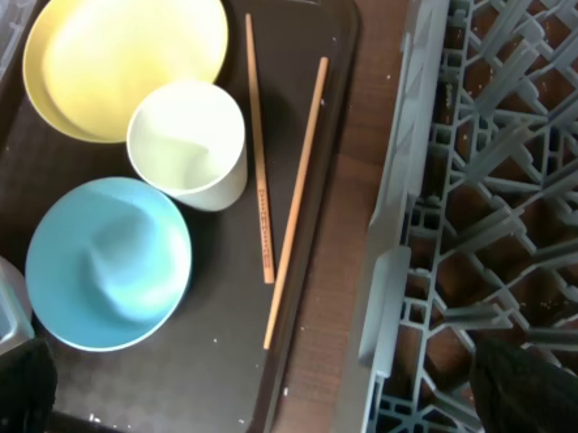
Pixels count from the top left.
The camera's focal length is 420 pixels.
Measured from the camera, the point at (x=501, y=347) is 8.9 cm away.
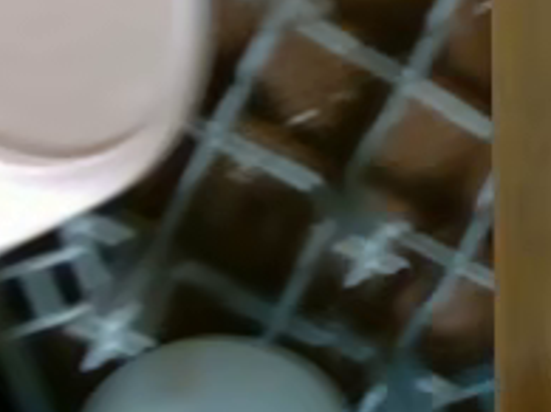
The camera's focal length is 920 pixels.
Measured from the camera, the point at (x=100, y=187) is 18.9 cm away.
